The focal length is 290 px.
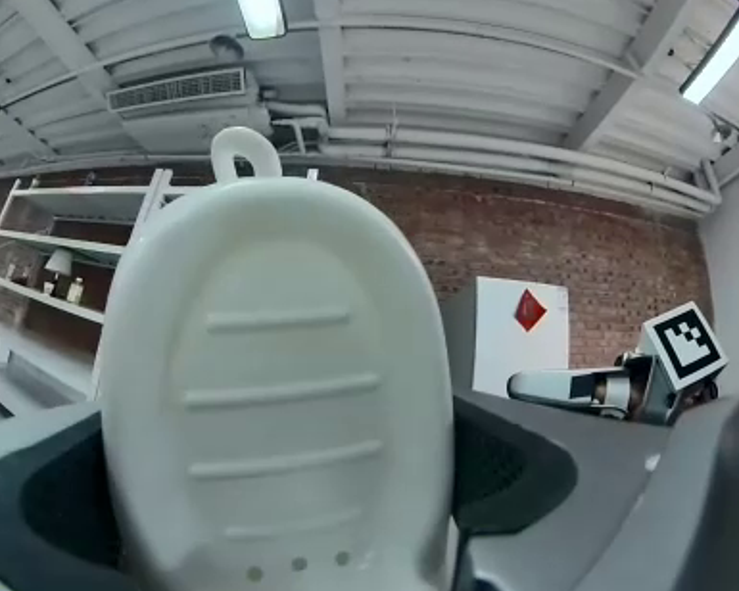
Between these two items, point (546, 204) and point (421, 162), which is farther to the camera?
point (546, 204)

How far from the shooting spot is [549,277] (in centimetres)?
211.9

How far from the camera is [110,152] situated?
1.97 meters

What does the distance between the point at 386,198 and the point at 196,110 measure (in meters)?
1.58

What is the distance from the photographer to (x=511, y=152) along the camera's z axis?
1.96m

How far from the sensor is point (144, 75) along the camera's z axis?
1393 mm

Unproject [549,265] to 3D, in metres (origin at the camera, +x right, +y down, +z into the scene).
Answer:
(1.360, -0.188, 2.137)

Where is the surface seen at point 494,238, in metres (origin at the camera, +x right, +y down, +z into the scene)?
(0.927, -0.393, 2.141)

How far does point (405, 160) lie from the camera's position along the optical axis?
196.9 cm

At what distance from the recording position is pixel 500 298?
140.2 centimetres

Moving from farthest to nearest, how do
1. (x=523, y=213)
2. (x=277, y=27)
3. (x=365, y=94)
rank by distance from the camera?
(x=523, y=213) → (x=365, y=94) → (x=277, y=27)

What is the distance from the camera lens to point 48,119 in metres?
1.50

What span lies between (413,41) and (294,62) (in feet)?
2.62

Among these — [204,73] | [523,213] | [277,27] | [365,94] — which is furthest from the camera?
[523,213]

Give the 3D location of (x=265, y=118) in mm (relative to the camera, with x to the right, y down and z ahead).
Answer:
(-651, -1219, 1654)

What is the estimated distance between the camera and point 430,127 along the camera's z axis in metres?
2.16

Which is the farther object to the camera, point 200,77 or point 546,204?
point 546,204

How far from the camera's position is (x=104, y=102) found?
1.36m

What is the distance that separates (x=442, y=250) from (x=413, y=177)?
0.62 metres

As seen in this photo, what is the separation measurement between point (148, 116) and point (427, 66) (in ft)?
6.94

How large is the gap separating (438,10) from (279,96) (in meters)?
1.28

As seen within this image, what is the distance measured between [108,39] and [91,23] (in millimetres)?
176
